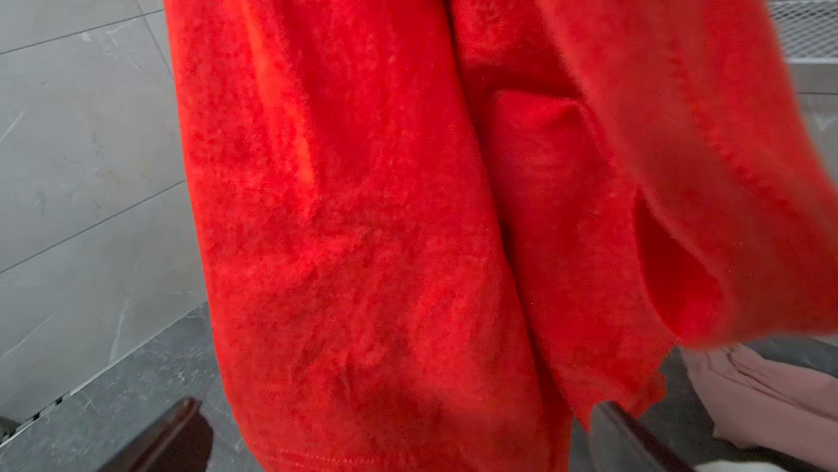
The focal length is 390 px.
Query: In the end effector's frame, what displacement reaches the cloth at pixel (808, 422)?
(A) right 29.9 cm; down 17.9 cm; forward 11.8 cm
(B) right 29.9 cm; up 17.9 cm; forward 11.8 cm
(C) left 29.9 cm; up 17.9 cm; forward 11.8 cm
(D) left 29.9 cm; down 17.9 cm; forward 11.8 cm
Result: A
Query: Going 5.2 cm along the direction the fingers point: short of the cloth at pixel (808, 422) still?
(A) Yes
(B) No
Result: A
